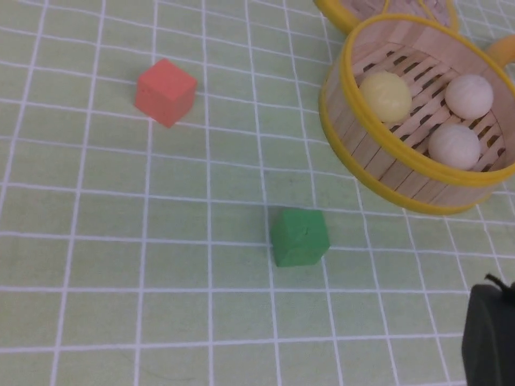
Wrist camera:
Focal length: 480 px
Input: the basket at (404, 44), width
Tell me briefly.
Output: Maybe 20.7 cm.
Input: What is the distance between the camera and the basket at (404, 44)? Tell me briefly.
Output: 56.8 cm.
